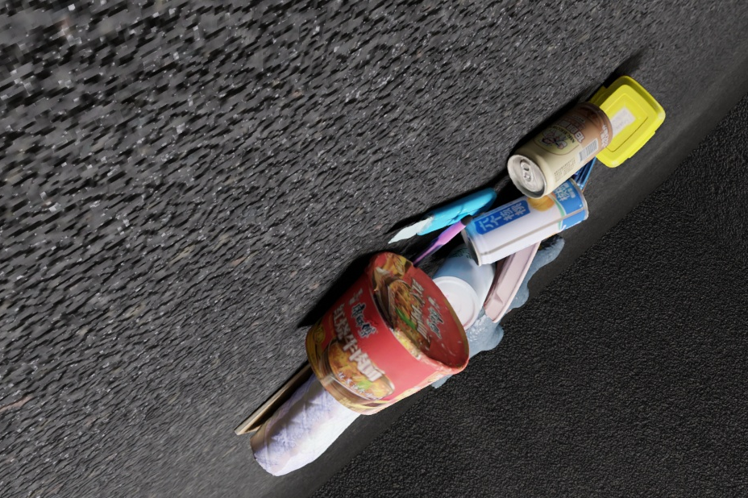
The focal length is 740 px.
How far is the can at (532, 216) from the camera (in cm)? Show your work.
Opposite edges: (466, 243), (581, 192)
Actual span across the view ≈ 14.0 cm
Span in the image = sqrt((581 - 466)^2 + (243 - 192)^2) = 126 px
Distance = focal length * actual span / span in the image = 740 * 14.0 / 126 = 82.2 cm
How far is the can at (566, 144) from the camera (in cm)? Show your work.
Opposite edges: (514, 186), (607, 116)
Actual span across the view ≈ 12.6 cm
Span in the image = sqrt((607 - 514)^2 + (186 - 116)^2) = 116 px
Distance = focal length * actual span / span in the image = 740 * 12.6 / 116 = 80.4 cm
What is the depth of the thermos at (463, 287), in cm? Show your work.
Opposite edges: (495, 267), (458, 317)
Actual span across the view ≈ 7.4 cm
Span in the image = sqrt((495 - 458)^2 + (317 - 267)^2) = 62 px
Distance = focal length * actual span / span in the image = 740 * 7.4 / 62 = 88.3 cm
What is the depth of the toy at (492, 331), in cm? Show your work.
Opposite edges: (559, 235), (433, 387)
Actual span across the view ≈ 34.4 cm
Span in the image = sqrt((559 - 433)^2 + (387 - 235)^2) = 197 px
Distance = focal length * actual span / span in the image = 740 * 34.4 / 197 = 129.2 cm
